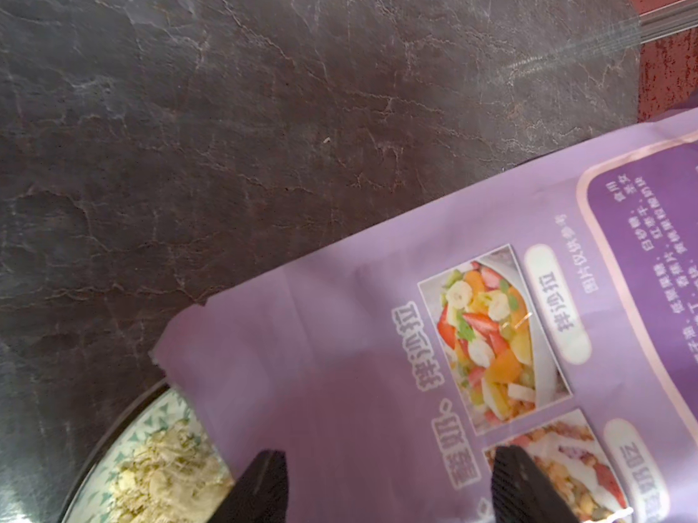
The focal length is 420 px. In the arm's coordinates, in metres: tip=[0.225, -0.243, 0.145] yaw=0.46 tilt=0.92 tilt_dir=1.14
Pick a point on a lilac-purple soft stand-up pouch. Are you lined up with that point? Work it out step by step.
Lilac-purple soft stand-up pouch: pixel (601, 312)
Going straight down, the gripper lands at: (177, 362)
Error right in the image: about 0.048 m
Error up in the image: about 0.031 m
Image right, in the arm's axes = (cos(yaw), sin(yaw)) = (cos(0.46), sin(0.46)) = (0.896, 0.444)
Image up, in the arm's axes = (-sin(yaw), cos(yaw)) = (-0.444, 0.896)
Move = error right * image right + error up * image up = 0.048 * (0.896, 0.444) + 0.031 * (-0.444, 0.896) = (0.029, 0.049) m
Goal = tip + move = (0.225, -0.243) + (0.029, 0.049) = (0.254, -0.194) m
Distance to move = sqrt(0.029^2 + 0.049^2) = 0.057 m
Lined up (within 0.02 m)? 0.057 >= 0.02, so no
